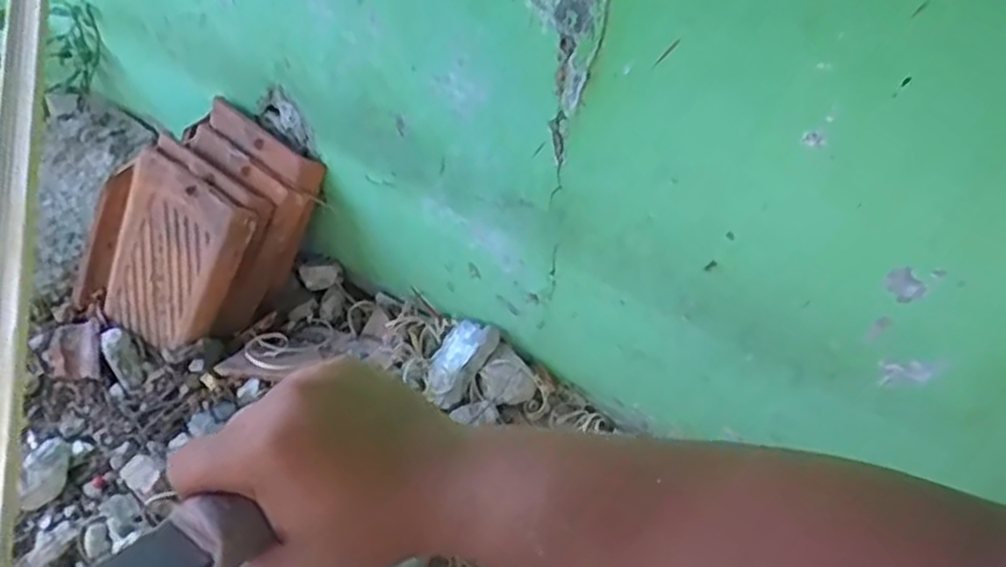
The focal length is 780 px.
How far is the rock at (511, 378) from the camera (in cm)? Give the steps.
Opposite edges: (507, 344), (507, 405)
Real span ≈ 7.3 cm
Span in pixels = 405 − 344 = 61 px
Distance from the camera = focal length × real span / span in pixels = 780 × 7.3 / 61 = 93.3 cm
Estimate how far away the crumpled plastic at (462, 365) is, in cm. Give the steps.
Opposite edges: (486, 324), (434, 402)
Real span ≈ 11.5 cm
Span in pixels = √((486 − 434)² + (402 − 324)²) = 94 px
Distance from the camera = focal length × real span / span in pixels = 780 × 11.5 / 94 = 95.4 cm
